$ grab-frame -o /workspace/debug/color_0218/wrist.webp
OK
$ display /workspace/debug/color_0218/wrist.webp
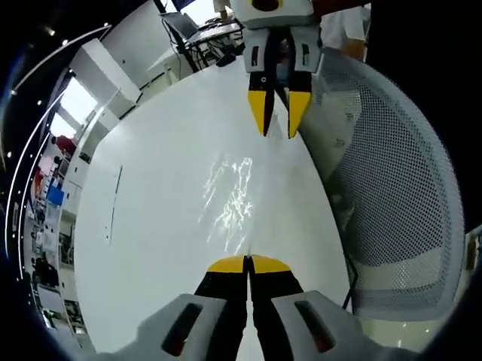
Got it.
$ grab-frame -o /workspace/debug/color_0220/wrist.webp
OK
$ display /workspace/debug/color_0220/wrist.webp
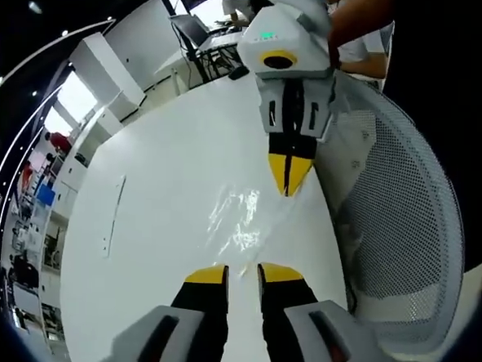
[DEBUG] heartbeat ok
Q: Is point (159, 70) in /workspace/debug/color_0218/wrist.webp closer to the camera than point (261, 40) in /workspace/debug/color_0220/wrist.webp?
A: nope
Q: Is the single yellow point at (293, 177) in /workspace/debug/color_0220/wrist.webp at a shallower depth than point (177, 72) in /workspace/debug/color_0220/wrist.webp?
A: yep
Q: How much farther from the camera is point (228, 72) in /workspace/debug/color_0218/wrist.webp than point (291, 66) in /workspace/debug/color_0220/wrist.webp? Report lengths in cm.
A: 39.1 cm
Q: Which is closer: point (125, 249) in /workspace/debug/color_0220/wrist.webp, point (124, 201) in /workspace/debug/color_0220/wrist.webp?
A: point (125, 249) in /workspace/debug/color_0220/wrist.webp
